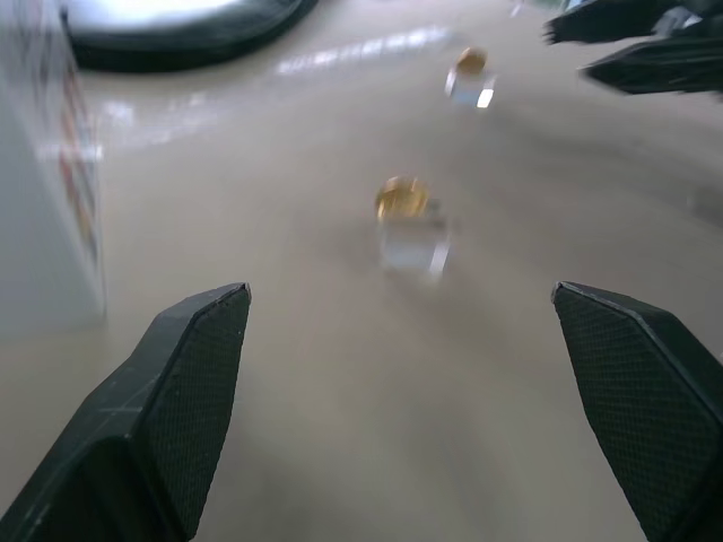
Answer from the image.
Identify whichever of the point at [237, 52] and the point at [585, 372] lies farther from the camera.
The point at [237, 52] is the more distant one.
depth of the point at [158, 385]
6.0 cm from the camera.
How far into the scene is the point at [652, 422], counting from the camera?
Approximately 6.8 cm.
Need to know the nearer one: the point at [236, 37] or the point at [608, 302].
The point at [608, 302], by the look of it.
Let me check the distance from the point at [158, 385] to the point at [236, 37].
Just about 34.7 cm.
Where along the depth axis is the point at [238, 287], counting from the camera?
About 9.9 cm from the camera.
So how far is the point at [608, 302] from the point at [652, 422]?
Just about 2.3 cm.
